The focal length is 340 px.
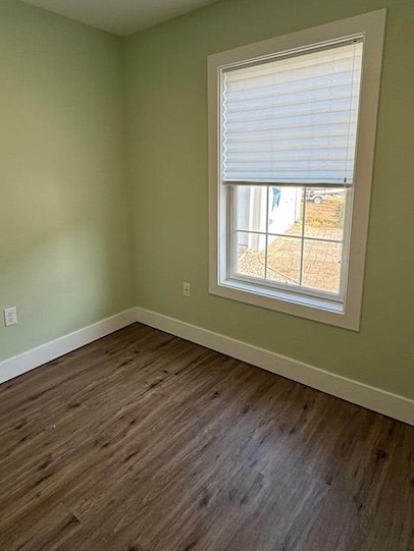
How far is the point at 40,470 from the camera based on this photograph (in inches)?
68.5

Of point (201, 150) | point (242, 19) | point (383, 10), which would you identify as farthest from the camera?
point (201, 150)

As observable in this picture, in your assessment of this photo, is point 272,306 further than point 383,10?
Yes

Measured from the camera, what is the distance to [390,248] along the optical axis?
6.14ft

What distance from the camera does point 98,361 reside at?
104 inches

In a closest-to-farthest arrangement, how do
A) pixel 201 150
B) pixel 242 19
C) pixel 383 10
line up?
pixel 383 10 → pixel 242 19 → pixel 201 150

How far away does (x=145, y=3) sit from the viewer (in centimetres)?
206

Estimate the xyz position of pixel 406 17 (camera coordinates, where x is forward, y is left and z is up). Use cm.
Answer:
(155, -95, 124)

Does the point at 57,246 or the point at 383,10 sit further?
the point at 57,246

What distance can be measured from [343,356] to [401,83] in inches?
60.5

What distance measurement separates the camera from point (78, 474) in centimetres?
172

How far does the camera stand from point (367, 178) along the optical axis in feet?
6.00

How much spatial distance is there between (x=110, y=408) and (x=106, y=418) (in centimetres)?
8

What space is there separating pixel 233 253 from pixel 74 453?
5.21ft

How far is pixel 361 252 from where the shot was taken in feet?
6.40

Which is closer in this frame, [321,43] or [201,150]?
[321,43]

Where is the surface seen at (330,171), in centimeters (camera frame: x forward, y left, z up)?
(196, -71, 61)

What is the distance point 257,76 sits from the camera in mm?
2091

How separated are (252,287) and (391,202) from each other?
42.2 inches

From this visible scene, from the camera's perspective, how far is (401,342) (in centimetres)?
195

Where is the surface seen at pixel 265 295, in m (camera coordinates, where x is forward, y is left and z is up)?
(2.39, -0.40, -0.12)

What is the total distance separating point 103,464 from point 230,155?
1969mm

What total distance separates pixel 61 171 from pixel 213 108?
3.93ft
